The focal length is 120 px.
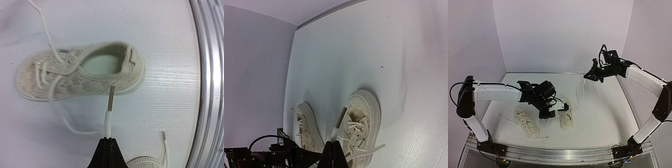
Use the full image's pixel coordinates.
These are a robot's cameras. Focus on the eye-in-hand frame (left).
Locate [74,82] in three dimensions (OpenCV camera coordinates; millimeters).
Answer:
(-43, 0, 147)

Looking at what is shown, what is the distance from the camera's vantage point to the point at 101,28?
209 mm

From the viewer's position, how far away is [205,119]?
16.7cm

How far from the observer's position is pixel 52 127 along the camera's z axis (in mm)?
220

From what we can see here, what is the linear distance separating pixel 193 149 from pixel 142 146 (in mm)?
113

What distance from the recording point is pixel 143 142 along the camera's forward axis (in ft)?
0.631

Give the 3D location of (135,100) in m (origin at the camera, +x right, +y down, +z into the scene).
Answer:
(0.045, 0.031, 0.197)

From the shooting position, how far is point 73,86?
14.9cm

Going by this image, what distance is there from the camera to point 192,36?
183mm

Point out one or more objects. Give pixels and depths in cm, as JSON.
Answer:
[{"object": "shoe", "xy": [81, 72], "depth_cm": 14.3}]

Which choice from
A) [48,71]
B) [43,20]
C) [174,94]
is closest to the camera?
[48,71]

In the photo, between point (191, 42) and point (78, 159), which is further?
point (78, 159)

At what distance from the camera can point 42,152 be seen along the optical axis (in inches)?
8.85

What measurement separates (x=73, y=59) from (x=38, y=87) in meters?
0.079

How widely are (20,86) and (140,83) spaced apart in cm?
21.7

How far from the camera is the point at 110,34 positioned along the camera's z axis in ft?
0.678

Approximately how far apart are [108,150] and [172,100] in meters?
0.161

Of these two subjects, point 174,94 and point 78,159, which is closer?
point 174,94
